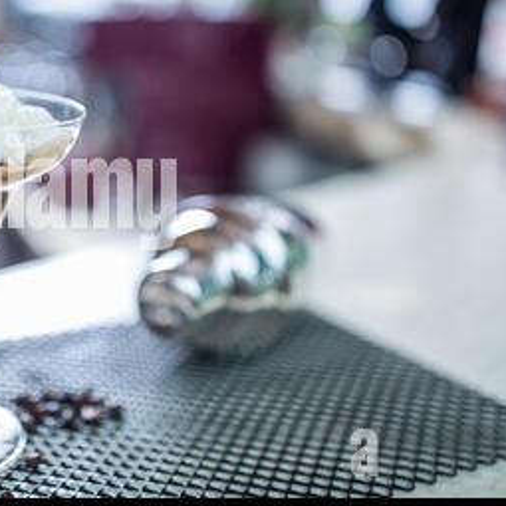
Can you estimate how far the spot at pixel (157,356) is from the blurred metal shaker at pixel (227,272)?
[A] 8 in
[B] 1 in
[C] 2 in
[D] 4 in
Answer: C
distance from camera to the blurred metal shaker?
[A] 25 in
[B] 13 in
Answer: A
Estimate the camera's range to the spot at pixel (157,356).
[A] 151 in
[B] 47 in
[C] 26 in
[D] 84 in
Answer: C
